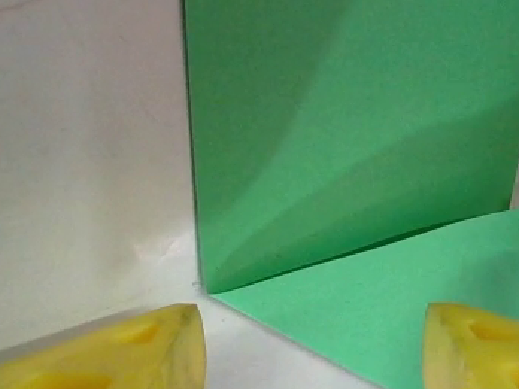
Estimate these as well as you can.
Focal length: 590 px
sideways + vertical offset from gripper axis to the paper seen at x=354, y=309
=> Right by 0.010 meters, down by 0.027 meters.
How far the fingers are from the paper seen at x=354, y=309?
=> ~0.044 meters.
